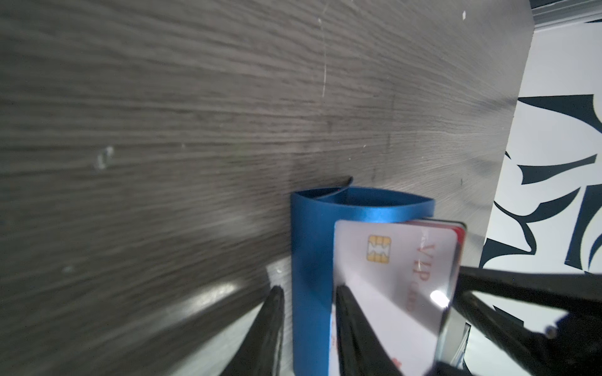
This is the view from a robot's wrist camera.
The camera depth at the white VIP card at (393, 273) is 0.082 m.
The depth of the blue rack at (309, 247) is 0.089 m.
In this image, the depth of the surface at (493, 127) is roughly 0.359 m.
Comparing how far the surface at (221, 310) and the surface at (395, 24) are from the camera, the nearer is the surface at (221, 310).
Seen from the camera, the surface at (434, 328) lies further off than the surface at (132, 259) by about 0.023 m.
The surface at (261, 292) lies at roughly 0.097 m from the camera.
The camera depth at the surface at (289, 272) is 0.107 m.
